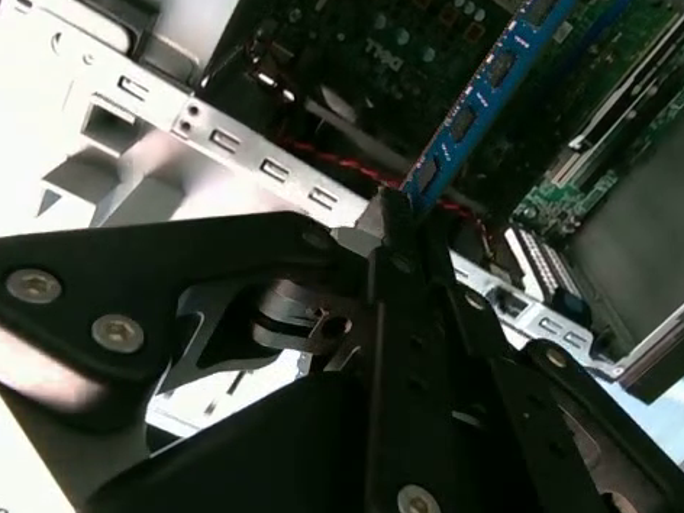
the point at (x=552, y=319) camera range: 10.1 in
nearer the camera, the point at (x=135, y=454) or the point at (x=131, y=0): the point at (x=135, y=454)
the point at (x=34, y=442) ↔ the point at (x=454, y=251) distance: 7.6 in
